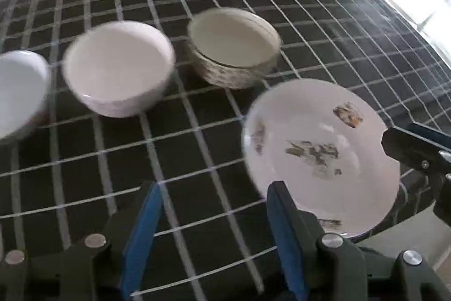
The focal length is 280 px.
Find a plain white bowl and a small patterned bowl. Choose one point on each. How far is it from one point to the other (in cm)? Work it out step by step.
Plain white bowl: at (119, 67), depth ≈ 29.6 cm
Small patterned bowl: at (234, 46), depth ≈ 30.7 cm
Difference in the image plane ≈ 12.9 cm
Depth difference = 30.7 - 29.6 = 1.1 cm
Straight-line distance = √(difference in the image plane² + depth difference²) = √(12.9² + 1.1²) = 12.9 cm
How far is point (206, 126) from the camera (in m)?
0.294
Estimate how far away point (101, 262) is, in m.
0.068
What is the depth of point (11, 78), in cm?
25.8
